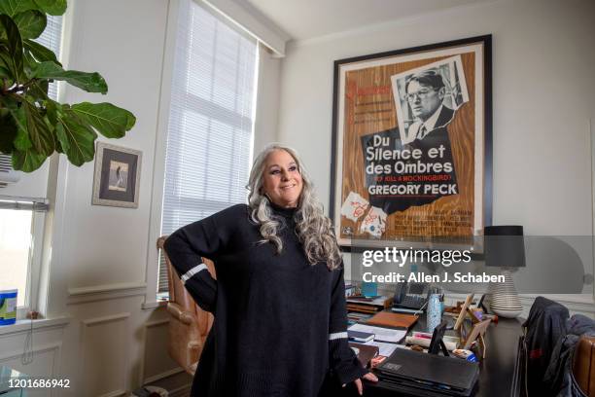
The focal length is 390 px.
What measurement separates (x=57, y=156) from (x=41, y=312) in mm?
924

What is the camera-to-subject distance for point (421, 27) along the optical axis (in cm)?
366

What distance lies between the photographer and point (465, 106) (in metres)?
3.37

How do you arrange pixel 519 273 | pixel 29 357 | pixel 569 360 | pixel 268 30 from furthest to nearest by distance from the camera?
pixel 268 30 → pixel 519 273 → pixel 29 357 → pixel 569 360

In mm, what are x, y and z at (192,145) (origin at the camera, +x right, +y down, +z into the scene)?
(-895, -450, 3275)

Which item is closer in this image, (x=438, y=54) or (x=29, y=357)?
(x=29, y=357)

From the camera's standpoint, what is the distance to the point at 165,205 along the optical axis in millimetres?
3049

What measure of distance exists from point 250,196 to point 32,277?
1.60m

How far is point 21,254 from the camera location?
2238 mm

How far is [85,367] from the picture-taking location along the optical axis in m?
2.41

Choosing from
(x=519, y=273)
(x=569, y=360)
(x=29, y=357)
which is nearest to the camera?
(x=569, y=360)

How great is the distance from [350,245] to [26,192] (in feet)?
8.57

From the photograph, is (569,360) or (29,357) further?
(29,357)

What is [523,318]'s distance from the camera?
273 cm

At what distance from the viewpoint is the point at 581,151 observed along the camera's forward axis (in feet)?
9.77

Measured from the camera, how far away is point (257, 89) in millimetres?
4059

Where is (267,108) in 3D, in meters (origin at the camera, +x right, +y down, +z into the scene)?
(-0.32, -0.98, 4.21)

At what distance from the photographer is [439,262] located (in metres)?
3.36

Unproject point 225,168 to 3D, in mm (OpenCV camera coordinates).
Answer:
(-685, -280, 3650)

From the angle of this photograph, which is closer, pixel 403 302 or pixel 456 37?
pixel 403 302

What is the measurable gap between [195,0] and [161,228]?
196 cm

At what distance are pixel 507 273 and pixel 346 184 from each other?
1644mm

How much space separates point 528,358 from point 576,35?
2550 millimetres
